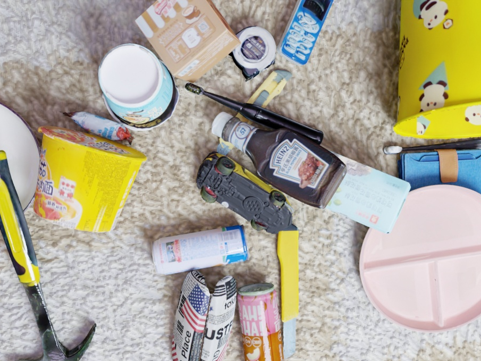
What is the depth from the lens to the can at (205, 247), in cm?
70.1
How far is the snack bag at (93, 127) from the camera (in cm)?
68.6
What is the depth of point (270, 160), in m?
0.650
